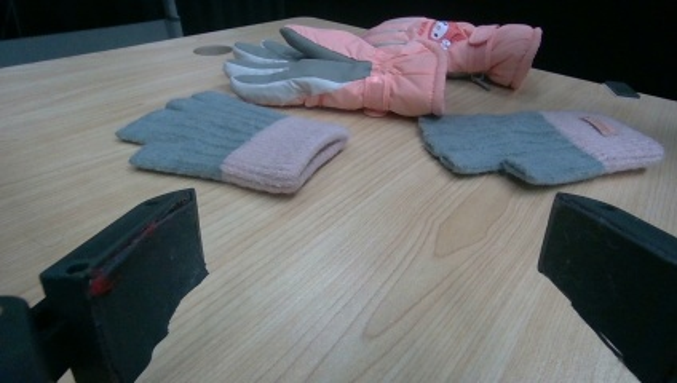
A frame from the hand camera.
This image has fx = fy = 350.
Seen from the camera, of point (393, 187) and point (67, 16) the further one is point (67, 16).
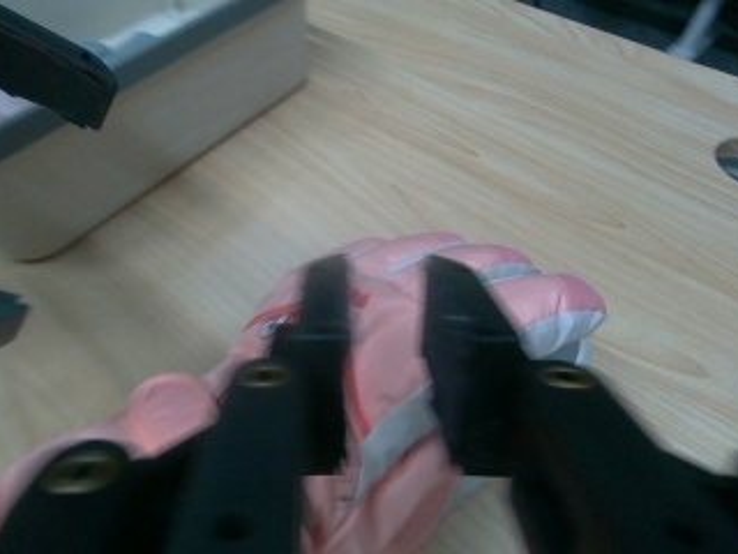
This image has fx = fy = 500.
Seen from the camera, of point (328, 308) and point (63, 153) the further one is point (63, 153).
